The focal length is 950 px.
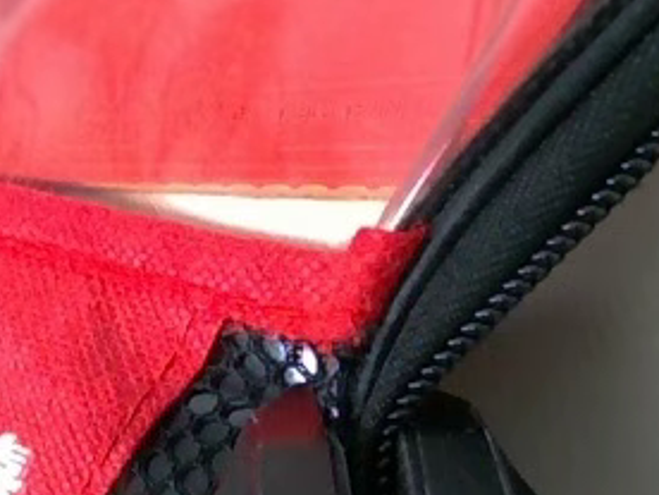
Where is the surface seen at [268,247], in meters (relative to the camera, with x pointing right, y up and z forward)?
(-0.006, 0.000, 0.097)

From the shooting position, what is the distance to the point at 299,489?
0.07 m

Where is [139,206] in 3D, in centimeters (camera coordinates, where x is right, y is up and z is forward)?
(-2.5, 0.5, 12.3)

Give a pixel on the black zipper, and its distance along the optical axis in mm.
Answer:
[631, 89], 74 mm

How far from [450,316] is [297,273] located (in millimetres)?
19

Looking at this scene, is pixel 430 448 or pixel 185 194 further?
pixel 185 194

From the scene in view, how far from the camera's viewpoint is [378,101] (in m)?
0.11

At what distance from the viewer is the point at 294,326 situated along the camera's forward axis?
0.09 m

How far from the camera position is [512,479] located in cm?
7.4

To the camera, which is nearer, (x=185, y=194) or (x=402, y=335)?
(x=402, y=335)

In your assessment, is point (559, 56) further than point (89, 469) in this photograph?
No

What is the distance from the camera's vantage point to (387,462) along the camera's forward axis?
0.08 metres

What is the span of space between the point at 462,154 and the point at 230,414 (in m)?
0.04

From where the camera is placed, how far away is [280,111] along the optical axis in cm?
12.0

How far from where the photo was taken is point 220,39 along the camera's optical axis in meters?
0.13

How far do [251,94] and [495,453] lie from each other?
0.207 ft

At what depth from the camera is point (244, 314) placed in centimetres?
9.7

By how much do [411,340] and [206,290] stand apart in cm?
2.9
